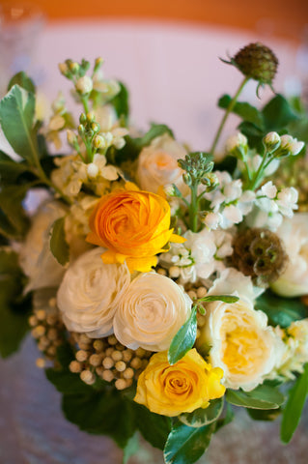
the orange ranunculus at pixel [131, 227] measured width (cm):
5.1
the green stem at pixel [227, 114] width, estimated (cm):
0.2
front-most of the green stem at pixel [227, 114], the orange ranunculus at pixel [131, 227]:
orange ranunculus
the cream rose at pixel [238, 335] estimated length (cm):
6.8
